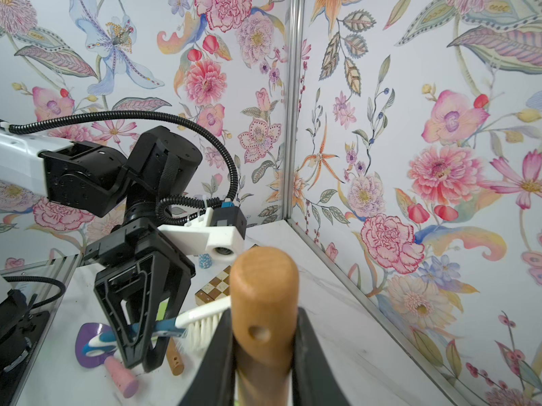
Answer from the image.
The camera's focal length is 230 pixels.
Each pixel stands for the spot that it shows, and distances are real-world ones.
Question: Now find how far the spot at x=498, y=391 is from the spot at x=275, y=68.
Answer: 34.4 inches.

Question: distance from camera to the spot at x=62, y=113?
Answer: 22.1 inches.

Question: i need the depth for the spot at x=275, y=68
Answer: 29.5 inches.

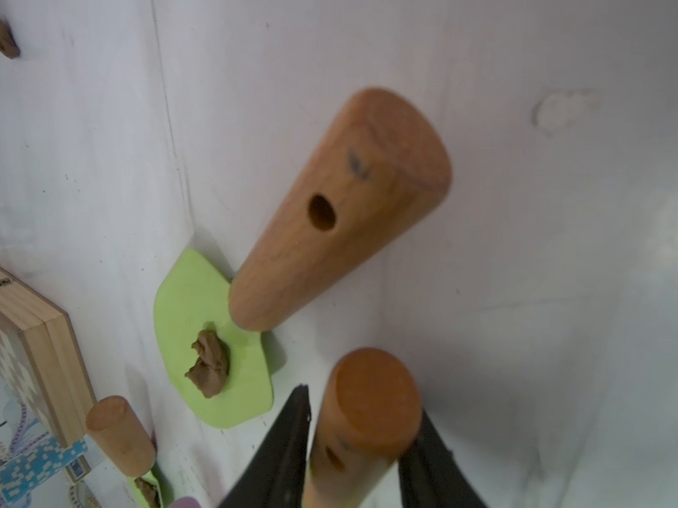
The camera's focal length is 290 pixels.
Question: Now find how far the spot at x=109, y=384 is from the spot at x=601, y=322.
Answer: 12.9 inches.

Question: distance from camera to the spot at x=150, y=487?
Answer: 10.1 inches.

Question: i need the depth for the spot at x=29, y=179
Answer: 8.4 inches.

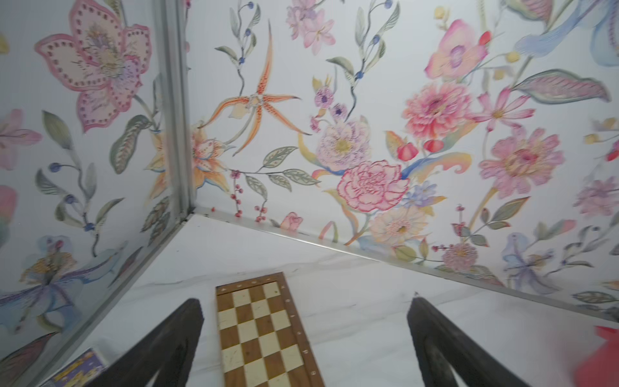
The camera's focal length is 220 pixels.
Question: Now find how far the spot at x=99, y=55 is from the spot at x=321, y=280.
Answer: 19.8 inches.

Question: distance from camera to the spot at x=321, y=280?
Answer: 17.8 inches.

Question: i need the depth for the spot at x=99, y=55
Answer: 12.0 inches.

